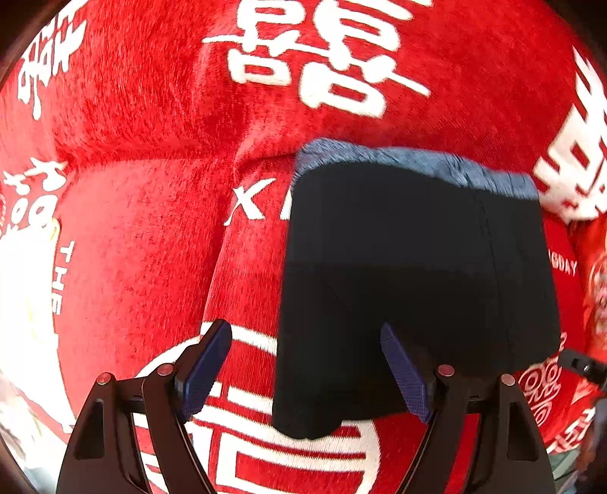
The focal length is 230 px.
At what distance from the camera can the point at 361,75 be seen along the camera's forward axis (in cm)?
12.9

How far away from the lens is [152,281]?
7.89 inches

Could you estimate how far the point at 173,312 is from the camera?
0.199 meters

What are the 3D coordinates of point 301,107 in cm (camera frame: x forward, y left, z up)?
(16.1, 0.3, 12.2)

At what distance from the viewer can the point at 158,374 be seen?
64mm

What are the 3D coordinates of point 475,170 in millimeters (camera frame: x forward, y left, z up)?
(159, -153, 80)

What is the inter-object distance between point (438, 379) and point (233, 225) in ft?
0.737

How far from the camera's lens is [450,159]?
0.516 ft

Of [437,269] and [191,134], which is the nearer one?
[437,269]

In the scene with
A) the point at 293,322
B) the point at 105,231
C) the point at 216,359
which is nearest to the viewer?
the point at 216,359

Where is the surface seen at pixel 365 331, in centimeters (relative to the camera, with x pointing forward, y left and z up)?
(12.2, -3.3, -4.0)

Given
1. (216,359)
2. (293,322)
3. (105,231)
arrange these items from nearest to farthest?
(216,359), (293,322), (105,231)

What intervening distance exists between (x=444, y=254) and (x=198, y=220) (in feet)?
0.757

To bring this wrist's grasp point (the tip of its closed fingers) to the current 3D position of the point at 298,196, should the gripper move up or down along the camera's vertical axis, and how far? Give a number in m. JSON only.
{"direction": "up", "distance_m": 0.076}

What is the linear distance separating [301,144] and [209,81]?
0.106 metres

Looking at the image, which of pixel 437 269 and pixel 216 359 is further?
pixel 437 269

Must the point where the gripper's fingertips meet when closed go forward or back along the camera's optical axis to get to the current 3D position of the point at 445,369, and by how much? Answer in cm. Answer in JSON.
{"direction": "back", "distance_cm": 6.2}

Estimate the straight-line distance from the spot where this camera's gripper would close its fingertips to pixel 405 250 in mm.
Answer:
74

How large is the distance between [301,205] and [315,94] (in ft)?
0.298

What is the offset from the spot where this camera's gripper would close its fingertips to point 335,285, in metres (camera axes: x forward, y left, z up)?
(0.001, -0.017, 0.020)

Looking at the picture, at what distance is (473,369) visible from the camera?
0.113m

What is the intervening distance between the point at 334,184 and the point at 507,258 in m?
0.152

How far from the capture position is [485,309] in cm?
12.6

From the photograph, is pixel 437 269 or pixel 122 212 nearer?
pixel 437 269

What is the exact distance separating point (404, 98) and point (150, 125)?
0.245 meters

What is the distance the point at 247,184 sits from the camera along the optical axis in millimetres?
246

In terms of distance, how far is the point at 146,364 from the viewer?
0.175 metres
